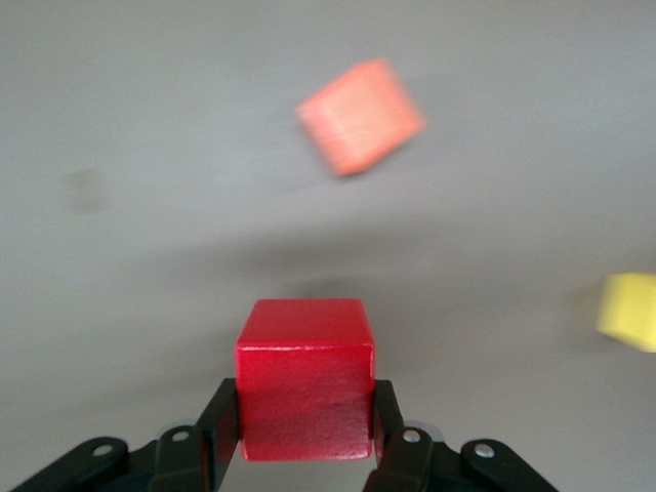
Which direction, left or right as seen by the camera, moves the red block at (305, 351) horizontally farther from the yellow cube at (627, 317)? left
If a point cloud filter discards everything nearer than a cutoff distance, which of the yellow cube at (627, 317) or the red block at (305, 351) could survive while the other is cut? the yellow cube
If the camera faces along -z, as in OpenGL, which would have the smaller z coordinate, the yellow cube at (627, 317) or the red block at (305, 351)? the yellow cube
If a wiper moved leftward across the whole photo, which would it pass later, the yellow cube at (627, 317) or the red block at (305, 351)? the red block
